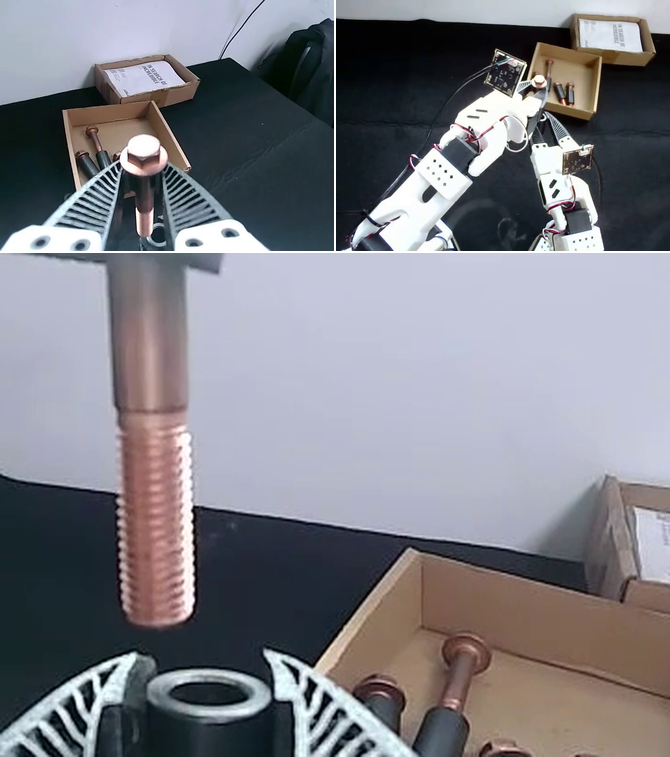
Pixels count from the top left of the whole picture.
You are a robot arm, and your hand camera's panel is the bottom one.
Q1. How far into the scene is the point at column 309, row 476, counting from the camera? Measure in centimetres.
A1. 49.9 cm.

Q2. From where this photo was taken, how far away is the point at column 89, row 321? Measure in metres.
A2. 0.484 m.

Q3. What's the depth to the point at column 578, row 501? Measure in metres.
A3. 0.479 m.

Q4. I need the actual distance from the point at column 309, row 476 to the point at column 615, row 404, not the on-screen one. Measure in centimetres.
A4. 16.5 cm.

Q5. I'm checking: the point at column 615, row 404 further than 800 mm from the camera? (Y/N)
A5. N.

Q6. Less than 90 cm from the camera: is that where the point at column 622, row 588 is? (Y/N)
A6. Y.

